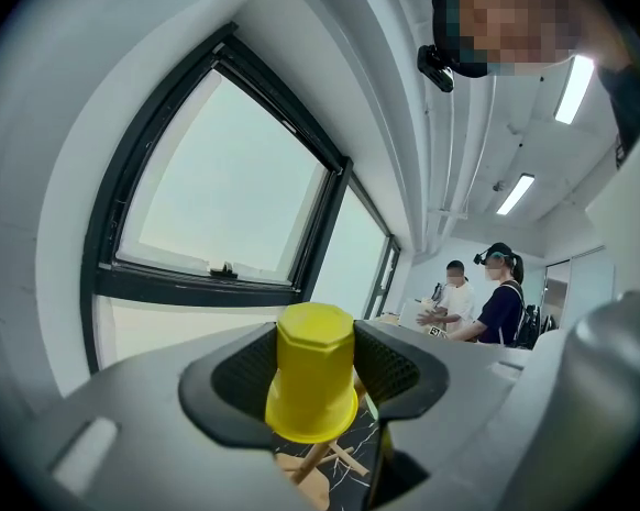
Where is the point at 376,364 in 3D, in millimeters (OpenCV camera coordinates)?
(33, 63, 86)

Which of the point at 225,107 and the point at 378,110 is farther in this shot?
the point at 378,110

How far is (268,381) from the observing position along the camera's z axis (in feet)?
0.310

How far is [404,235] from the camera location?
2.230m

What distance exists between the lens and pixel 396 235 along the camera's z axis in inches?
93.59

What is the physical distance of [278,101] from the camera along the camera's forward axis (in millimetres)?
487

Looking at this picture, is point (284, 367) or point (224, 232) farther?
point (224, 232)

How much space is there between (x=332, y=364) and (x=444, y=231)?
8.933ft

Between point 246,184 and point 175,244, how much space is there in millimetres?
353

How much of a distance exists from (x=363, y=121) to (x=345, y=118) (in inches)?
3.34

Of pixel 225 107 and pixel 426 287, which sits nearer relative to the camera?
pixel 225 107

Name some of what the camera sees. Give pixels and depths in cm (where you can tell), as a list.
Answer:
- yellow cup [313,369]: 9.7 cm
- wooden peg [319,455]

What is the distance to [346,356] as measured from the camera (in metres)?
0.103

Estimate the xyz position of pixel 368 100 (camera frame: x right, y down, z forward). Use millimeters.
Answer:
(207, -627, 503)

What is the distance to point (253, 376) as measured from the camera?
0.263ft

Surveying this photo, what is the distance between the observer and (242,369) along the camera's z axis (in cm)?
7.1

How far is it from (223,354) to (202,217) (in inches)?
23.87

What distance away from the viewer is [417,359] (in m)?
0.062
